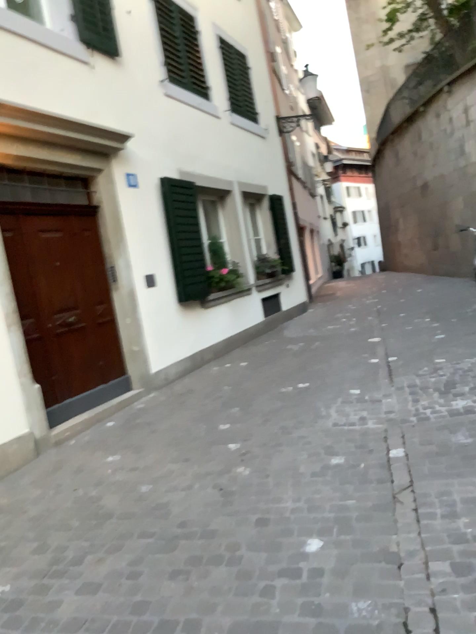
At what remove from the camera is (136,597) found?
223cm

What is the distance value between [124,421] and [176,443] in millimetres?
841

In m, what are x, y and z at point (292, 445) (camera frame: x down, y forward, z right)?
(0.94, 3.66, 0.38)

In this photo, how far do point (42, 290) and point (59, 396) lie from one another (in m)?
0.96

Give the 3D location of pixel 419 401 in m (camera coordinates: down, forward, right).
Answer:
(0.71, 4.14, 1.42)

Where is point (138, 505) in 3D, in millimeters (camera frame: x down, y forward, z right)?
(1119, 3043, -561)

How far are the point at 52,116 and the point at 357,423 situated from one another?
3505mm

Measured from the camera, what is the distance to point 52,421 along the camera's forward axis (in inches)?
181

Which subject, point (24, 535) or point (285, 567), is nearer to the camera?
point (285, 567)

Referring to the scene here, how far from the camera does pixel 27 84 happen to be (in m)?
4.43

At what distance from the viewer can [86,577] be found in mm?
2414

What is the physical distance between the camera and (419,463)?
310 cm

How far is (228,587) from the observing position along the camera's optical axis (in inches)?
87.0

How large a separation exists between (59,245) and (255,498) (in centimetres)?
305

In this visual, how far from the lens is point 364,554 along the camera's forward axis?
2.29 meters

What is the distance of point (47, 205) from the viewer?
477 centimetres

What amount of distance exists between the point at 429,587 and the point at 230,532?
0.96 m

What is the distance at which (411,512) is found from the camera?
2.58 metres

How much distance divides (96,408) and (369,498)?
2.98m
